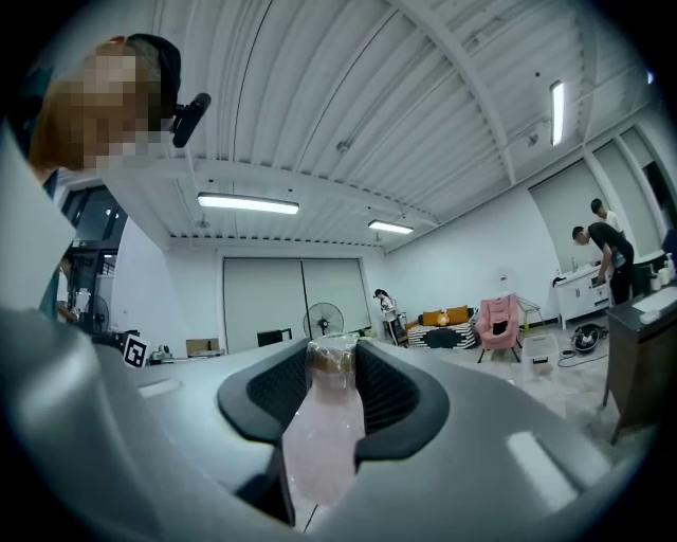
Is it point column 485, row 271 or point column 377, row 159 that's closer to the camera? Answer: point column 377, row 159
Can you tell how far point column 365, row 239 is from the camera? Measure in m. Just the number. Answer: 4.34
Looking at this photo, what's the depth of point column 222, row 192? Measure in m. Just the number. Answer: 1.78
